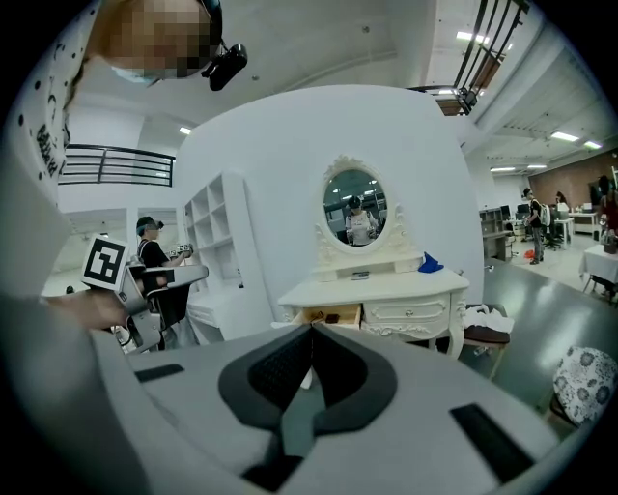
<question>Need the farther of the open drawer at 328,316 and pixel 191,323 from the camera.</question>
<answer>Looks like pixel 191,323.</answer>
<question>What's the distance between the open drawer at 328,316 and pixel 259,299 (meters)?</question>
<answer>roughly 0.845m</answer>
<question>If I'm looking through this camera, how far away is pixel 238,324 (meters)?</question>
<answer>1.093m from the camera.</answer>
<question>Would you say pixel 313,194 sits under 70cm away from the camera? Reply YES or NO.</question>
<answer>NO</answer>
